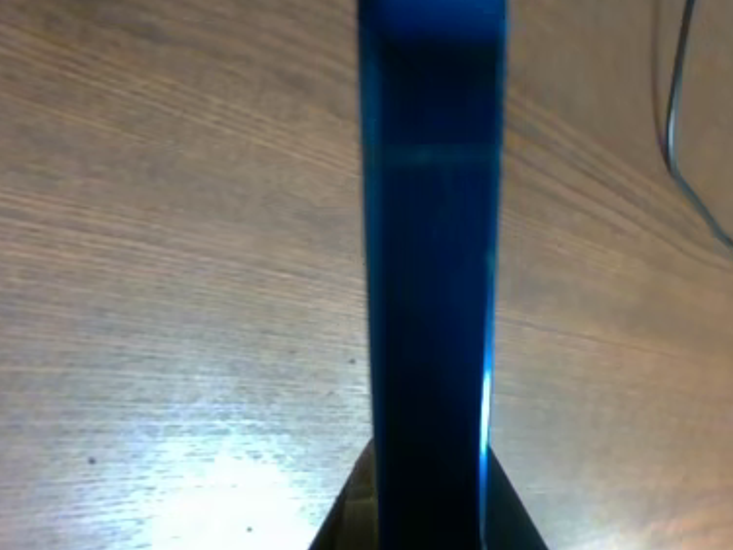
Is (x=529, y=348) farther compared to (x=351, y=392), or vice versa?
(x=529, y=348)

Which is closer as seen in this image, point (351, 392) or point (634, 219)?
point (351, 392)

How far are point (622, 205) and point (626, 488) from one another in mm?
236

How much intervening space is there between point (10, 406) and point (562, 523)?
35.0 cm

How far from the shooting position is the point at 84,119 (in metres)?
0.197

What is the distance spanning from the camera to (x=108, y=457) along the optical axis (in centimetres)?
23.6

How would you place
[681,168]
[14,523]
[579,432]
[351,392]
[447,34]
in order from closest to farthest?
[447,34], [14,523], [351,392], [681,168], [579,432]

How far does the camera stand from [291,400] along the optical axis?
0.888ft

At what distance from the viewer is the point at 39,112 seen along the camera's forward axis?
19.0 cm

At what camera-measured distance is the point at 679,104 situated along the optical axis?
0.351 m

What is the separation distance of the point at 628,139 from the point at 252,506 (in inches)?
10.47

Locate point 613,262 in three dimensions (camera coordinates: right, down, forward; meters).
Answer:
(0.147, -0.008, 0.364)

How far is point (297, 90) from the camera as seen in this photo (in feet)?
0.748

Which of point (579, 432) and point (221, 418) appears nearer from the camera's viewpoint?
point (221, 418)

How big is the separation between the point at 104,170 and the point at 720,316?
44.4 cm

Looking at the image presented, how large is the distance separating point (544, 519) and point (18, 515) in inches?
12.19

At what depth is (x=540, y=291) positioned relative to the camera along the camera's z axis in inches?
13.24

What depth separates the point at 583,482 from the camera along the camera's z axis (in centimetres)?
42.6

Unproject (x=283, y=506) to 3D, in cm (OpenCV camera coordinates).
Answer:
(-3.5, 10.1, 28.7)

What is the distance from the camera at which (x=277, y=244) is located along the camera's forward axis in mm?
244

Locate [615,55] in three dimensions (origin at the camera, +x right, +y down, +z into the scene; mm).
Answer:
(128, -113, 309)

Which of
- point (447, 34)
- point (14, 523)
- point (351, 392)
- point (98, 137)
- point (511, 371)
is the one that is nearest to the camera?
point (447, 34)

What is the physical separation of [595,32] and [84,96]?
23.1 centimetres
